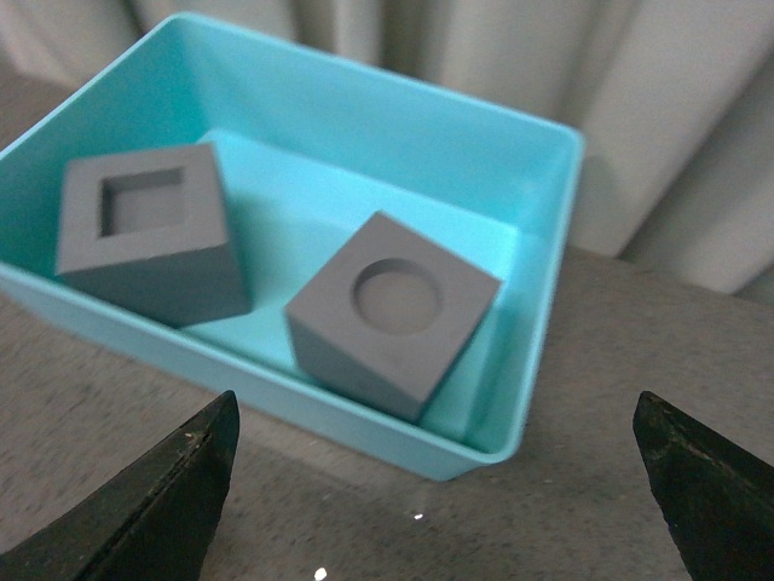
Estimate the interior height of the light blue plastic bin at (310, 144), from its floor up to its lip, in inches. 3.8 inches
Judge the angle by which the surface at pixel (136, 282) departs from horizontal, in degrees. 89°
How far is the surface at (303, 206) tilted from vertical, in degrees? 89°
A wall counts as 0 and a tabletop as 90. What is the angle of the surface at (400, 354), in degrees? 89°
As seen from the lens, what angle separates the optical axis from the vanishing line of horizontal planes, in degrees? 57°
